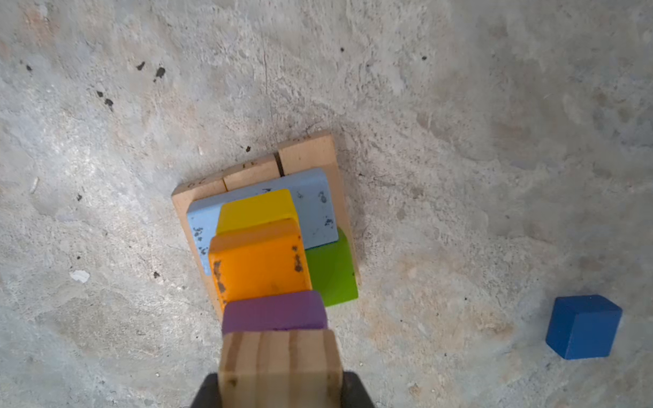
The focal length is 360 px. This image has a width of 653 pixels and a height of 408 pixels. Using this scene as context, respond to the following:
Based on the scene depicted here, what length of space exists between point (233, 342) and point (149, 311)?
0.384 feet

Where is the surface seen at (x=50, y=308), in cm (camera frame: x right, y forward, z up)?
(-14.3, 17.1, -5.0)

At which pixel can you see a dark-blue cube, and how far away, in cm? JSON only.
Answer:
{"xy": [583, 325], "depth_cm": 22.6}

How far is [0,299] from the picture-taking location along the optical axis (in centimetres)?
16.4

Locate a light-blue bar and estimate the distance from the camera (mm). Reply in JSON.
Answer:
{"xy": [316, 205], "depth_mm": 153}

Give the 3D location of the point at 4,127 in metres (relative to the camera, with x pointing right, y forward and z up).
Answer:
(-0.143, 0.141, 0.032)

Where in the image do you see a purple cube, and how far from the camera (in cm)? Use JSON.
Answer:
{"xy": [273, 313], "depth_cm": 10.4}

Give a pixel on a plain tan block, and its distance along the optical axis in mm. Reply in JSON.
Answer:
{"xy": [281, 404], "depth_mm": 87}

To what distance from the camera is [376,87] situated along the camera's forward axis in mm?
173

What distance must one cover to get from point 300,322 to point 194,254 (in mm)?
87

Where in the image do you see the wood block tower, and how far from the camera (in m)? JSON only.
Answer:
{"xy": [259, 233], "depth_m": 0.112}

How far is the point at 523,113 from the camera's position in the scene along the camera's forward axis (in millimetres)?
193

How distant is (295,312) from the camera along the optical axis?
0.339 feet

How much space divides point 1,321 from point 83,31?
0.143 m

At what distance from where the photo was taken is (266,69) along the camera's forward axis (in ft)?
0.522

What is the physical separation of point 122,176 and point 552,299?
0.251 meters

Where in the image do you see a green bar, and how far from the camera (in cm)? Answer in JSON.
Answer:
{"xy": [334, 269], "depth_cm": 16.4}

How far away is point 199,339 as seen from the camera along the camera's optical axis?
195 mm

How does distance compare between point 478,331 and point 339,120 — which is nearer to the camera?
point 339,120

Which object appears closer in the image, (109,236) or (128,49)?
(128,49)

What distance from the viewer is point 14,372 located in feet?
0.582

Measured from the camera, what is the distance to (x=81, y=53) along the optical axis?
0.140 m

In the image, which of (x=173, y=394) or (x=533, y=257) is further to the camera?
(x=533, y=257)
